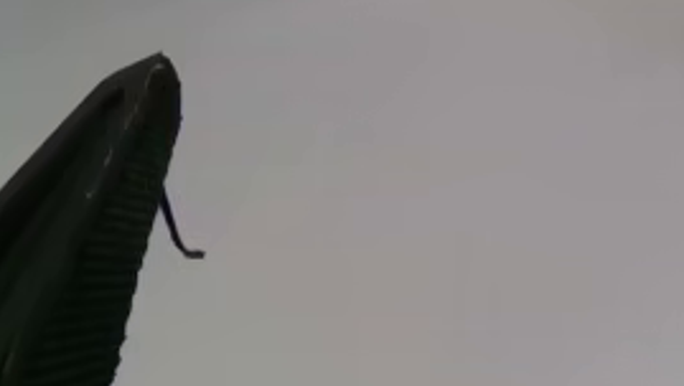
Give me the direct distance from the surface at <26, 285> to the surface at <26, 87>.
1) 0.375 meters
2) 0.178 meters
1
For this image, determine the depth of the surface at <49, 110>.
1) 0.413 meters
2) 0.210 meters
1
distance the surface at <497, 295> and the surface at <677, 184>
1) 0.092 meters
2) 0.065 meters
1
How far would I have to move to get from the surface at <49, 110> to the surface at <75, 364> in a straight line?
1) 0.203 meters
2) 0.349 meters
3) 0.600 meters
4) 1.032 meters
2
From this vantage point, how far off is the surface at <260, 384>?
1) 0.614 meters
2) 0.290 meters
2
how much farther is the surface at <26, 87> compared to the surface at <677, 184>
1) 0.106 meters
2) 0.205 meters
1
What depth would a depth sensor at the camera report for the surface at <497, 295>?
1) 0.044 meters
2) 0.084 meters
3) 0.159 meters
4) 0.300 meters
4
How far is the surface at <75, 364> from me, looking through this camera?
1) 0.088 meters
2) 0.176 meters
1
